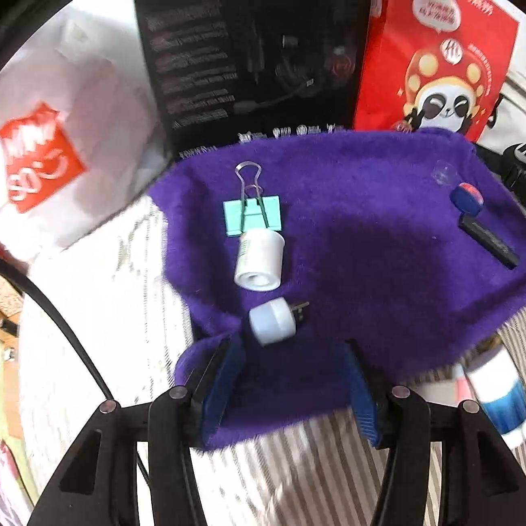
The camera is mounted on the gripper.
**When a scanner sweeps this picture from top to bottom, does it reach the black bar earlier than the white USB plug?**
yes

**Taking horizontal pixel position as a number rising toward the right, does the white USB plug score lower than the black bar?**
yes

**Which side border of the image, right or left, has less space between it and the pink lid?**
right

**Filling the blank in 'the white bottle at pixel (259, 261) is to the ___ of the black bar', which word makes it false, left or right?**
right

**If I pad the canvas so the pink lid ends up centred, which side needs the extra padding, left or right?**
right

